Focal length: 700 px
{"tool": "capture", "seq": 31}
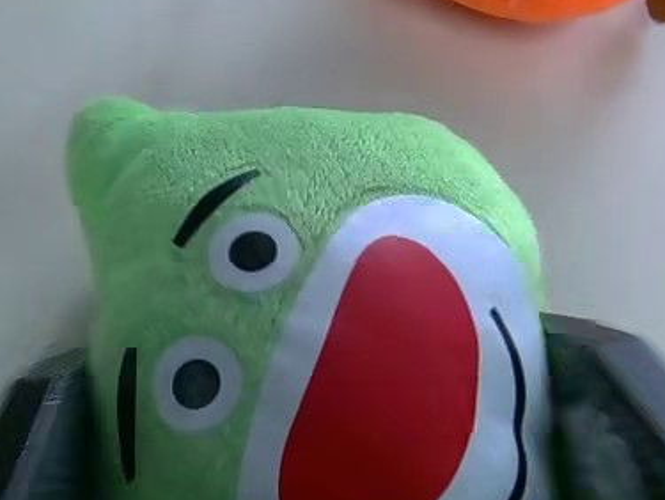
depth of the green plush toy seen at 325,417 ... 7.2 centimeters
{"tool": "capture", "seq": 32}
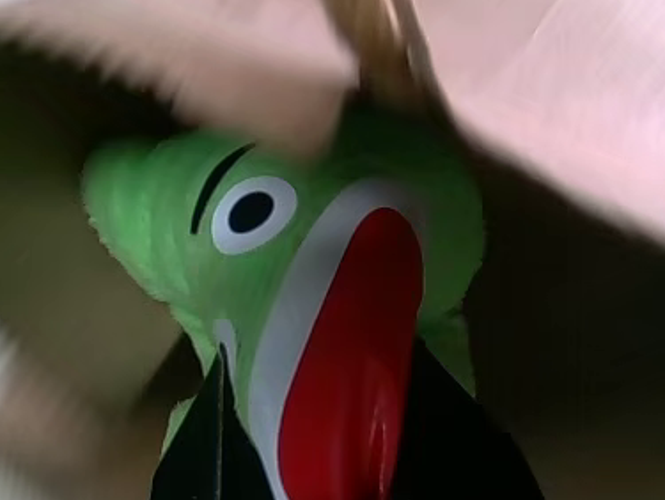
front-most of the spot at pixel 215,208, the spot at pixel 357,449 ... the spot at pixel 357,449
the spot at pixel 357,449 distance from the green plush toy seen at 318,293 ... 1.5 centimeters
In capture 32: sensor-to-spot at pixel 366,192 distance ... 7.6 centimeters
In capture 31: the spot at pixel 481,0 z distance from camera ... 15.7 centimeters
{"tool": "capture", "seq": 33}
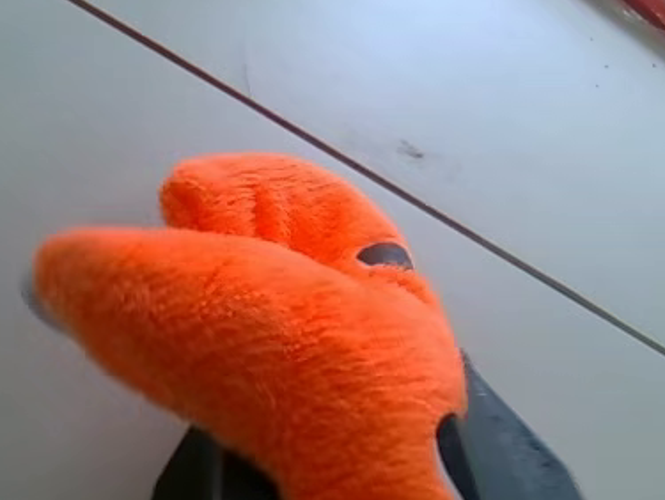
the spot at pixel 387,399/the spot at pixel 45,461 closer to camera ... the spot at pixel 387,399
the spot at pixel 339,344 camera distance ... 6.4 centimeters
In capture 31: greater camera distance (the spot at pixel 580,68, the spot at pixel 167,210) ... the spot at pixel 580,68
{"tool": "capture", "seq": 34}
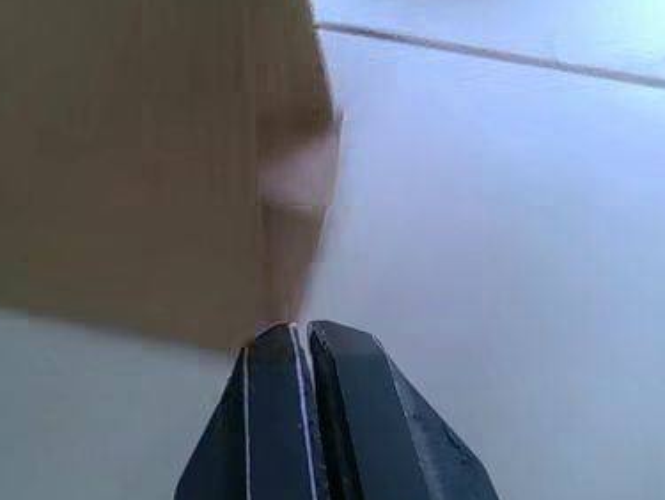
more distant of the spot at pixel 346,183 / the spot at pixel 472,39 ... the spot at pixel 472,39
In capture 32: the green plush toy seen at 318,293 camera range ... 6.7 centimeters
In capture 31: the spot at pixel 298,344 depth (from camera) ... 7.5 centimeters
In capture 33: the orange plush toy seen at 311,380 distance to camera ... 6.2 centimeters
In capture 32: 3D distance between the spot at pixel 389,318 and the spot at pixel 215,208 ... 3.5 centimeters
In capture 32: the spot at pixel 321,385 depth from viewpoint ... 6.3 centimeters
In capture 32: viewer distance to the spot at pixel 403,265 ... 7.0 centimeters
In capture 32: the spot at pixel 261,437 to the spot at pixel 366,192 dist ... 2.8 centimeters
